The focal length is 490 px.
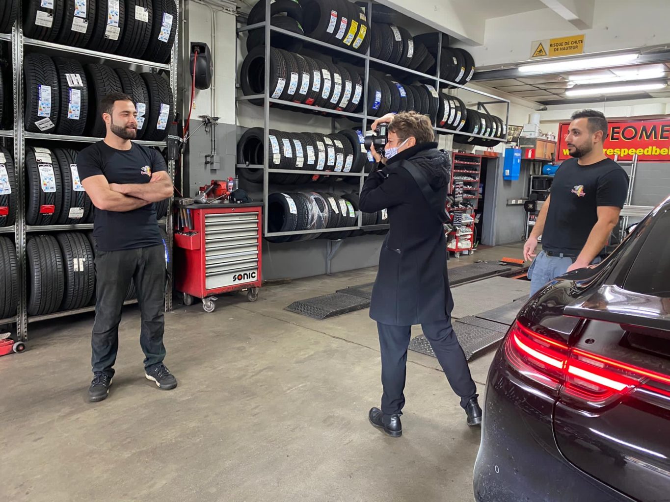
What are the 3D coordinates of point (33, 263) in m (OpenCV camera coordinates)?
(-2.27, 0.10, 3.68)

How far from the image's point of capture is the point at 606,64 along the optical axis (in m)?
7.08

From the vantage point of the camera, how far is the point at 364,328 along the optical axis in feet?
14.2

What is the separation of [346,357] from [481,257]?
19.4ft

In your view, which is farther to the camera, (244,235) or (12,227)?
(244,235)

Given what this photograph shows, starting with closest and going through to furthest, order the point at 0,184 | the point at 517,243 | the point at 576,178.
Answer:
1. the point at 576,178
2. the point at 0,184
3. the point at 517,243

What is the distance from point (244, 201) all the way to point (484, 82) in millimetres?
6992

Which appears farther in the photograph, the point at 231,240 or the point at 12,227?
the point at 231,240

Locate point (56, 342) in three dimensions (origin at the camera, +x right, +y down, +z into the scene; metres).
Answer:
(-2.14, 0.70, 3.75)

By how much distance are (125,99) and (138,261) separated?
3.09ft

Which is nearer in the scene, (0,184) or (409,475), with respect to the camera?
(409,475)

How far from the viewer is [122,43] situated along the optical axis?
4.06 meters

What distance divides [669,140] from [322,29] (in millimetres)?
4597

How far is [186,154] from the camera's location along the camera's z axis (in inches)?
195

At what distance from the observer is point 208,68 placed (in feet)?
15.7

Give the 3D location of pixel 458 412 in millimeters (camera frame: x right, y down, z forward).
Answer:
(710, 926, 2803)

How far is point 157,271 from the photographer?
9.82 ft

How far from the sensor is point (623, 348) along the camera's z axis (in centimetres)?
105

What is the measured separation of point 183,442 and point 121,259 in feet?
3.63

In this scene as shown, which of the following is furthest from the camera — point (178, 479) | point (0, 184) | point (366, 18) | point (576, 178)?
point (366, 18)

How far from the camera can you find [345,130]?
643cm

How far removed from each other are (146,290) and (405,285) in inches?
64.4

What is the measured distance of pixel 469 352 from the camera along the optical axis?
3689mm
